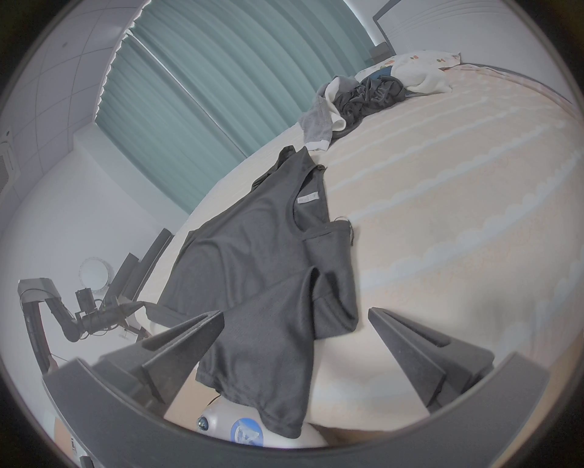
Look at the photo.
Query: Tell me: the spot at pixel <311, 247> or the spot at pixel <193, 353>, which is nearer the camera? Tell me briefly.
Result: The spot at pixel <193, 353>, by the look of it.
Query: Tell me: the spot at pixel <394, 266> or the spot at pixel <217, 172>, which is nearer the camera? Tell me briefly.
Result: The spot at pixel <394, 266>, by the look of it.
Query: Tell me: the spot at pixel <316, 165> or the spot at pixel <379, 273>, which is nearer the camera? Tell me briefly.
Result: The spot at pixel <379, 273>, by the look of it.
Query: How far does the camera sit from the spot at pixel <413, 244>, in meters? Tell me briefly.
Result: About 0.109 m from the camera.
Query: If you measured straight from the spot at pixel <316, 165> to the spot at pixel <394, 266> with a ruler, what would you get, in meters? Tell me briefly.
Result: About 0.235 m apart.
